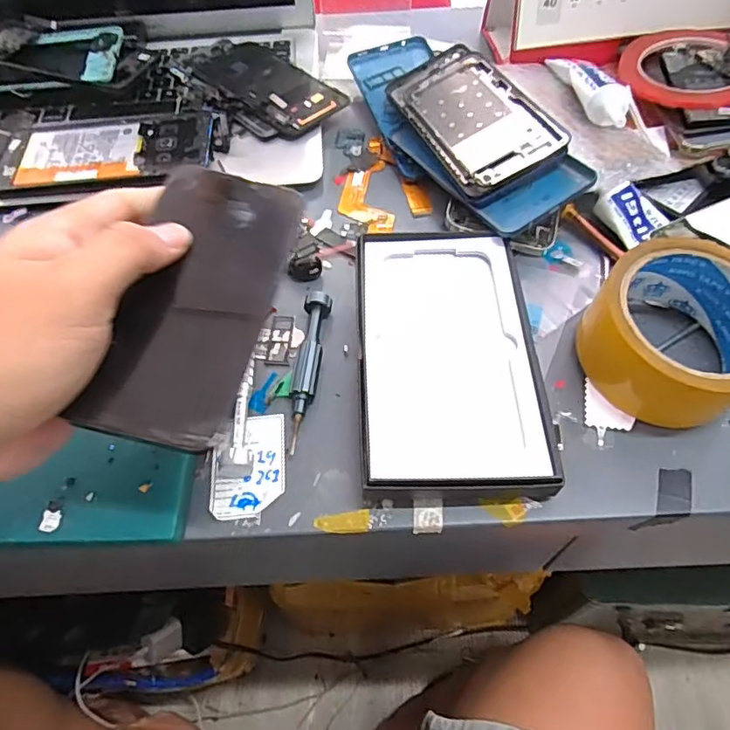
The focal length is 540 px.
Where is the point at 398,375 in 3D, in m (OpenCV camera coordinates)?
(0.019, 0.006, 0.312)

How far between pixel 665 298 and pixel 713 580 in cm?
48.4

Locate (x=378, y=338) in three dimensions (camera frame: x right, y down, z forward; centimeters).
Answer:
(0.8, -1.6, 32.3)

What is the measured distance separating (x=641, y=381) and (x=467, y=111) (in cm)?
23.8

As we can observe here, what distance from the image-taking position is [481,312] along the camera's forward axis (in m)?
0.338

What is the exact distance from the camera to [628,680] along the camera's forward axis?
1.412 feet

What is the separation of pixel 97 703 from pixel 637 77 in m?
0.967

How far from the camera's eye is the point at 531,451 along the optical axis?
0.285 meters

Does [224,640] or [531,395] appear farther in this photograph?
[224,640]

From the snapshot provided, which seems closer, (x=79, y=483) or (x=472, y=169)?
(x=79, y=483)

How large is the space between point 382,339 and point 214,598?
0.572 m

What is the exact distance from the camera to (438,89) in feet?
1.417

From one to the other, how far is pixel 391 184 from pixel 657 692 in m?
0.905

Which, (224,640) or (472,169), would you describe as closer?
(472,169)

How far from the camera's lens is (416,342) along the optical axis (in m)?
0.325

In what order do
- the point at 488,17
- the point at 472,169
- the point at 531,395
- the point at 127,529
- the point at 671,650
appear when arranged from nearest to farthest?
the point at 127,529 < the point at 531,395 < the point at 472,169 < the point at 488,17 < the point at 671,650

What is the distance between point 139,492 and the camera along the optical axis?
28.1 cm

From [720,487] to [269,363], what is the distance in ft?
0.857

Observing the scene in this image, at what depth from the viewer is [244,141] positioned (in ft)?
1.448

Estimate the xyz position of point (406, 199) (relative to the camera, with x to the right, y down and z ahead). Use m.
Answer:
(0.032, -0.126, 0.416)

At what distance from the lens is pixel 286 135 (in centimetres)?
44.0

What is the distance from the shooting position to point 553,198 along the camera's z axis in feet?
1.175

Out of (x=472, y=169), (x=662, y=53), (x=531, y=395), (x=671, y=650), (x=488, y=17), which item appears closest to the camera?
(x=531, y=395)
